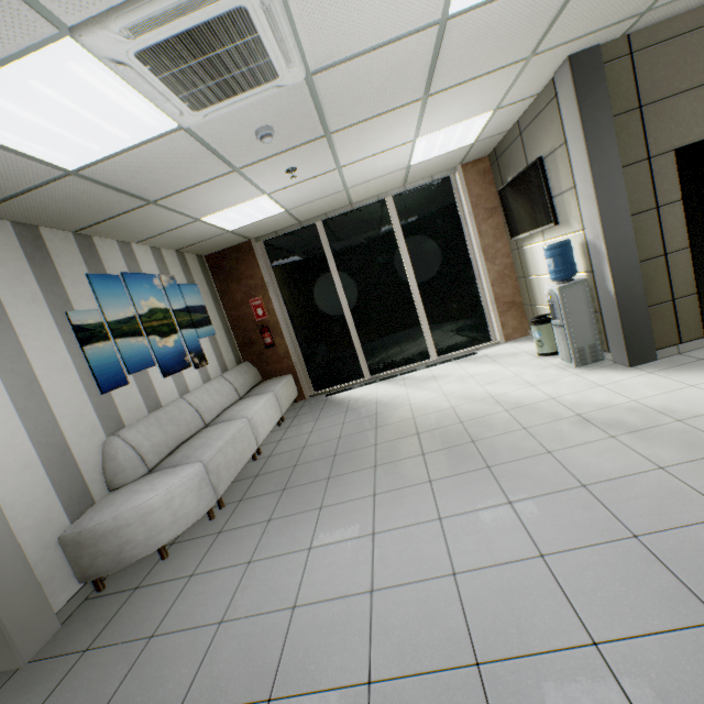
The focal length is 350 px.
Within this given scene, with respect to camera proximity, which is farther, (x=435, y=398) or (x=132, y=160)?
(x=435, y=398)

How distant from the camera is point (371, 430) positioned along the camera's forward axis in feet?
14.8

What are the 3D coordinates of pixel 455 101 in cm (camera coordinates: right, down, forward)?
(109, -262, 369)

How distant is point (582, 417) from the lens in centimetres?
326

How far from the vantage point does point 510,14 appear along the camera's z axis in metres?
2.58

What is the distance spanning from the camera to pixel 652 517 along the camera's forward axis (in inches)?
78.8

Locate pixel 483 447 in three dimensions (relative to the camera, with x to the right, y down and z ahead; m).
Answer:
(1.23, 0.89, 3.29)

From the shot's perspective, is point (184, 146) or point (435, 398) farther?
point (435, 398)

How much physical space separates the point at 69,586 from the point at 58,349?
6.73 feet

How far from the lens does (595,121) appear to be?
11.7 feet

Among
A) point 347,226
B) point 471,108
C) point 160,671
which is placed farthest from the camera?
point 347,226

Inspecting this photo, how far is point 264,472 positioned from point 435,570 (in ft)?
8.79

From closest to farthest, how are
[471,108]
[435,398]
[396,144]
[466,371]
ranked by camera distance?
[471,108] → [396,144] → [435,398] → [466,371]

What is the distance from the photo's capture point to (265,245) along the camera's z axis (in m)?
6.89

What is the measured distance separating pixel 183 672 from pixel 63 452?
216 cm

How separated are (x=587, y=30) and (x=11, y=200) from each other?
203 inches

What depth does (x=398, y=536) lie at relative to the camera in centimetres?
249

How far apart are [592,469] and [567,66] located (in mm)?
3856

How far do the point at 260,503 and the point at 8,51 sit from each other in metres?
3.60

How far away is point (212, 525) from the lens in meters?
3.45

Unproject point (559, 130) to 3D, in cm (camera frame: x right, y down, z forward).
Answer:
(235, -251, 399)

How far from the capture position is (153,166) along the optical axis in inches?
121

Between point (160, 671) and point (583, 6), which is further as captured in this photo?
point (583, 6)
